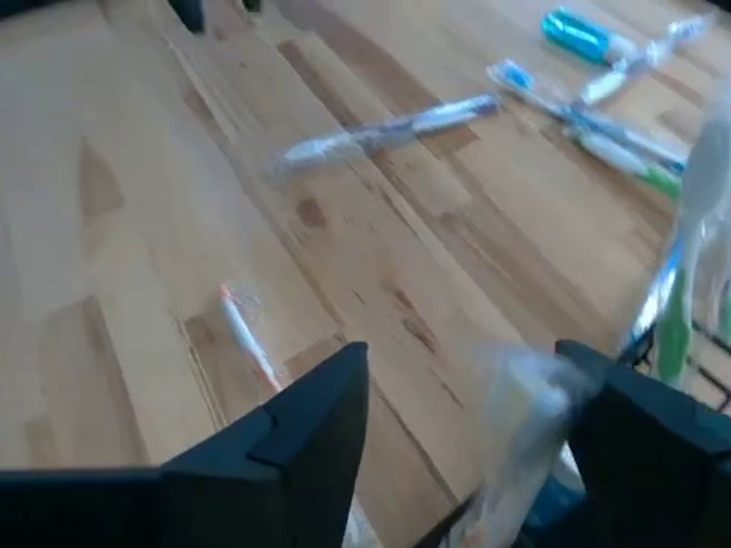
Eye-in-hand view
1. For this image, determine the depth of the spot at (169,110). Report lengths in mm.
approximately 465 mm
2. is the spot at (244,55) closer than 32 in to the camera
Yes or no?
yes
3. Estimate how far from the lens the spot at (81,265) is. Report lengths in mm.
approximately 375 mm
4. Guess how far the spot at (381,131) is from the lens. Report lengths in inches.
approximately 16.3 in
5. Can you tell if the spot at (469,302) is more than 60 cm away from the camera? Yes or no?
no
